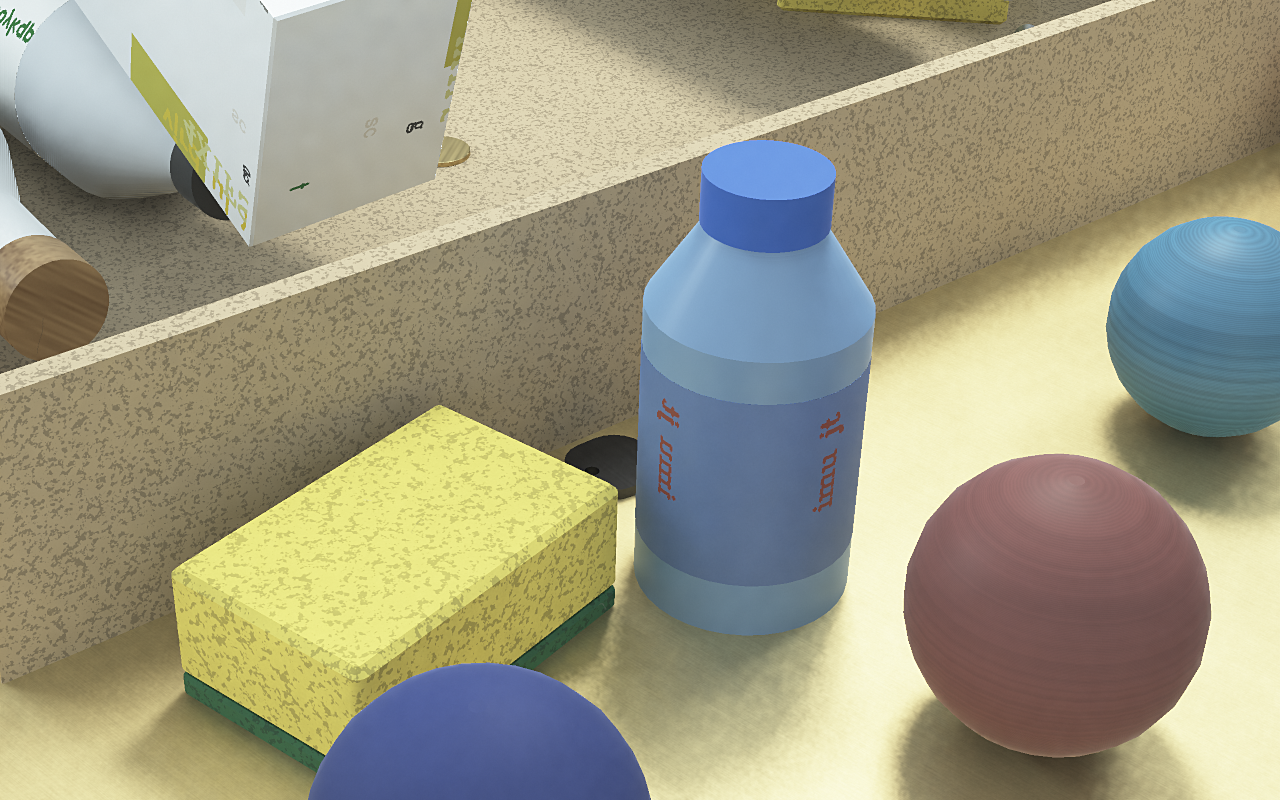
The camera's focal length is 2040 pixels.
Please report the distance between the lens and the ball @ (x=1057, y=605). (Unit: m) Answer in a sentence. It's 0.420 meters away.
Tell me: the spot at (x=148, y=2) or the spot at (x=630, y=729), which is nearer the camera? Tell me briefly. The spot at (x=630, y=729).
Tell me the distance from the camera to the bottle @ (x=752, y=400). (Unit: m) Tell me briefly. Roughly 0.457 meters from the viewpoint.
